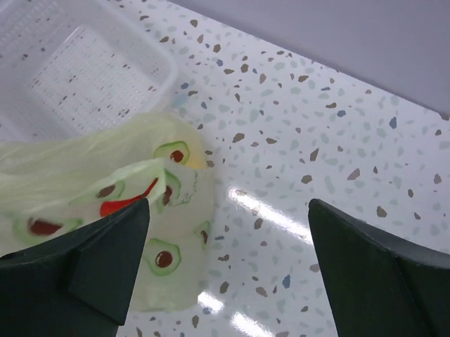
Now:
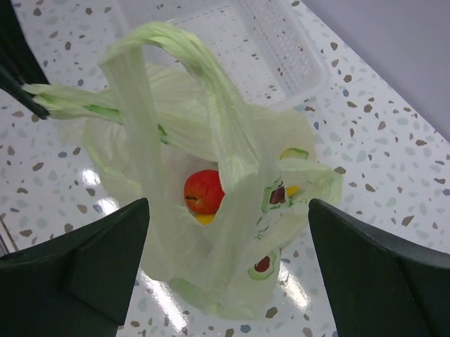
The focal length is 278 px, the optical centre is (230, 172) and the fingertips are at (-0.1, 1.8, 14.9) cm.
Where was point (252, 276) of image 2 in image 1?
[157, 273]
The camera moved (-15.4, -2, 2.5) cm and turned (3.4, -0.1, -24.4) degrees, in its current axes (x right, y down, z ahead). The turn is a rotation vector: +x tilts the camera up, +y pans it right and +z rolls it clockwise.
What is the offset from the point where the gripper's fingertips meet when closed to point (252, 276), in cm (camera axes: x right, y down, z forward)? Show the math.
Same point in image 1: (157, 273)
Lens distortion: small
Corrected for the turn = (157, 273) rotated by (-3.4, 0.1, 24.4) degrees = (117, 251)
Shift in x = 117 - 252 = -135 px
Pixels from centre = 117 - 230 = -113 px
Depth = (focal length * move right - pixels from centre * move ahead) / shift = (278 * (-15.4) - (-113) * 2.5) / (-135) = (-4281.2 - (-282.5)) / (-135) = -3998.7 / (-135) = 29.6 cm
Right of the camera = (x - centre x) * depth / focal length = (252 - 230) * 29.6 / 278 = 2.3 cm
Down from the camera = (y - centre y) * depth / focal length = (276 - 172) * 29.6 / 278 = 11.1 cm
From the fingertips = (right, down, depth) - fingertips = (2.3, 11.1, 29.6) - (-0.1, 1.8, 14.9) = (2.4, 9.3, 14.7) cm
Between the fingers? no
